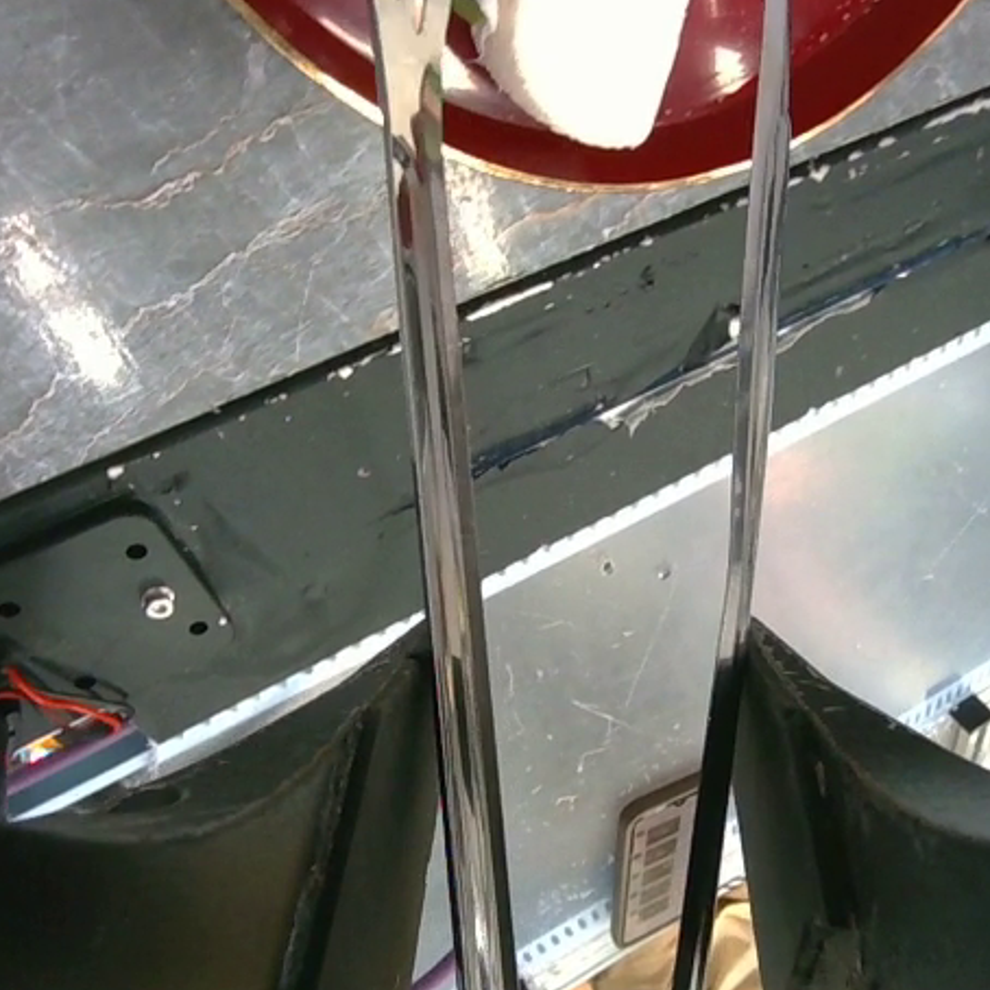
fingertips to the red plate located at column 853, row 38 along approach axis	223 mm.
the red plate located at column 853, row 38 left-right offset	88 mm right.
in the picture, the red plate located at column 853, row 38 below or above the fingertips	Above.
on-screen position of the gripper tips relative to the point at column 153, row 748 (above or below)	Above.
